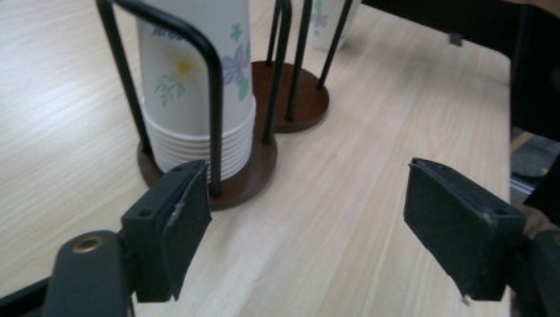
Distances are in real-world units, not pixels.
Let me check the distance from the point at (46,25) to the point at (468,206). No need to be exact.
17 inches
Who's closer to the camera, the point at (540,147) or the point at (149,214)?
The point at (149,214)
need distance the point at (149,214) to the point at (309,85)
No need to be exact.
10 inches
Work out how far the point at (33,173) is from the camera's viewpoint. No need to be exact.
8 inches
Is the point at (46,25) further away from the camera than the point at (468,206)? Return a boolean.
True
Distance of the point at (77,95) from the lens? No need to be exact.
10 inches
